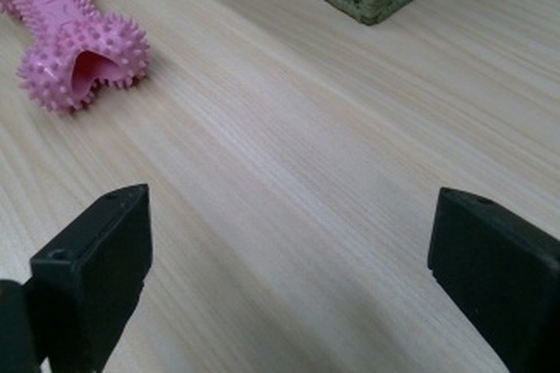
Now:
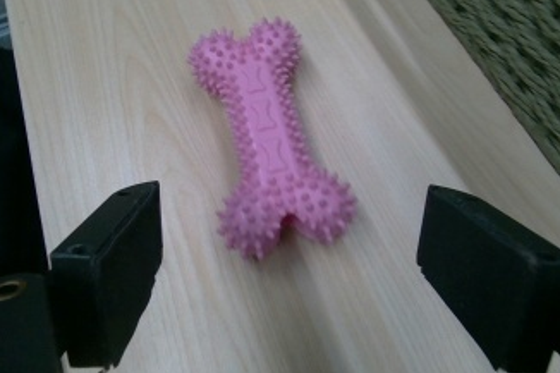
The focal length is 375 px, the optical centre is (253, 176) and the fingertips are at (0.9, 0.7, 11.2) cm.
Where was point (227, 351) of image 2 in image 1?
[62, 198]
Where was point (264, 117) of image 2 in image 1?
out of view
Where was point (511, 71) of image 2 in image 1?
out of view
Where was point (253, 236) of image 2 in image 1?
[53, 83]
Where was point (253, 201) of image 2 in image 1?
[45, 49]
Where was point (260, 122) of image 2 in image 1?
out of view
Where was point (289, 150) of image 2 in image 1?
[74, 8]
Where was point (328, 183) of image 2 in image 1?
[115, 21]
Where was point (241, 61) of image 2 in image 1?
out of view
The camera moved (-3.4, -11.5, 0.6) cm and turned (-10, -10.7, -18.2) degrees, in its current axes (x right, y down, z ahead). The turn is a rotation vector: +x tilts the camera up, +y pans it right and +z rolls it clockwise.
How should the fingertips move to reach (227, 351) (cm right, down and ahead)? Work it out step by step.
Same point in image 1: (62, 198)
Lens distortion: small
Corrected for the turn = (62, 198) rotated by (10, 10.7, 18.2) degrees = (153, 87)
Parallax in y = 87 - 351 = -264 px
Pixels from centre = 87 - 176 = -89 px
Depth = (focal length · move down - pixels from centre · move ahead) / parallax = (375 · (-11.5) - (-89) · 0.6) / (-264) = (-4312.5 - (-53.4)) / (-264) = -4259.1 / (-264) = 16.1 cm
Right of the camera = (x - centre x) · depth / focal length = (227 - 253) · 16.1 / 375 = -1.1 cm
Down from the camera = (y - centre y) · depth / focal length = (351 - 176) · 16.1 / 375 = 7.5 cm
Offset = (right, down, depth) - fingertips = (-1.1, 7.5, 16.1) - (0.9, 0.7, 11.2) = (-2.0, 6.8, 4.9) cm
Between the fingers? no
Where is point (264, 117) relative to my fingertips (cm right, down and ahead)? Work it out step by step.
Same point in image 1: out of view, so can't triangulate
Estimated depth ≈ 16.8 cm
Right of the camera = (x - centre x) · depth / focal length = (264 - 253) · 16.8 / 375 = 0.5 cm
Down from the camera = (y - centre y) · depth / focal length = (117 - 176) · 16.8 / 375 = -2.6 cm
Offset = (right, down, depth) - fingertips = (0.5, -2.6, 16.8) - (0.9, 0.7, 11.2) = (-0.4, -3.3, 5.6) cm
Between the fingers? no
